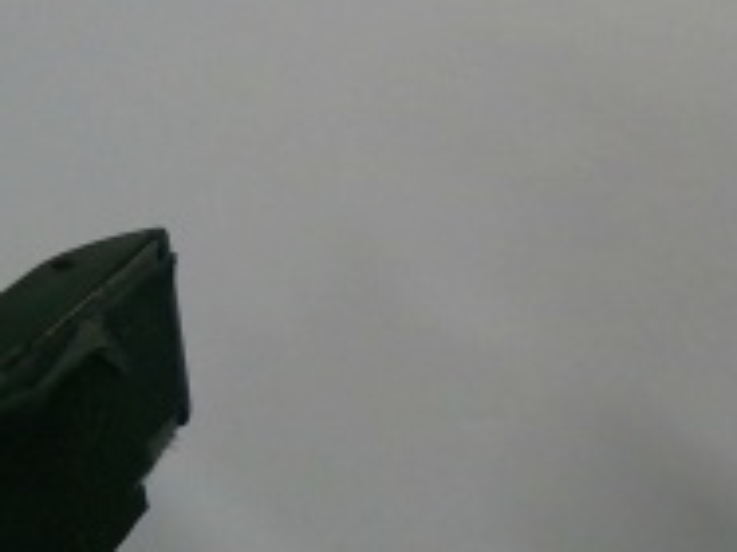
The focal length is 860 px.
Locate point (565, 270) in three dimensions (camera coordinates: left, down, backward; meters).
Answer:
(-0.038, -0.001, -0.162)

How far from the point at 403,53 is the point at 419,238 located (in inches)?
2.04

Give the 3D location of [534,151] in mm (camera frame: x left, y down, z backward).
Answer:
(-35, -26, -178)

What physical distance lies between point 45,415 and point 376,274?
0.103 m

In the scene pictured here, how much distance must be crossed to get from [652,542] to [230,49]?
5.70 inches

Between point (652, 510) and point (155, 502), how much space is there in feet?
0.274

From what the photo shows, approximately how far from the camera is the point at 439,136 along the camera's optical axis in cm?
18.5

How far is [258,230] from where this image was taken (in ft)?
0.595

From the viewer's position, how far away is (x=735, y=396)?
0.470 feet

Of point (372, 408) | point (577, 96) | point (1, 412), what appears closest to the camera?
point (1, 412)

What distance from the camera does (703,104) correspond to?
17.5 centimetres

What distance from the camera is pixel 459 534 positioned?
143mm

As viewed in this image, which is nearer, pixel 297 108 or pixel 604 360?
pixel 604 360

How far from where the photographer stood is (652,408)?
0.146m

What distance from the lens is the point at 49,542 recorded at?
7.2 centimetres

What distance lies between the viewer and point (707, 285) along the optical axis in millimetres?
154

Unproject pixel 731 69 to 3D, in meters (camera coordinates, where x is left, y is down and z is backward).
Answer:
(-0.081, -0.046, -0.178)

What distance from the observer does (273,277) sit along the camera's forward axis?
0.574 ft

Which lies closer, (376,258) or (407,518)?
(407,518)

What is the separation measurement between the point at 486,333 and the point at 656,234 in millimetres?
39

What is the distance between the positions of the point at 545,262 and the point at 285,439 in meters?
0.058

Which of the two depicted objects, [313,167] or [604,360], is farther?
[313,167]

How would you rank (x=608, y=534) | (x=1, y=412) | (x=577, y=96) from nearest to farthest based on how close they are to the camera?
(x=1, y=412) < (x=608, y=534) < (x=577, y=96)
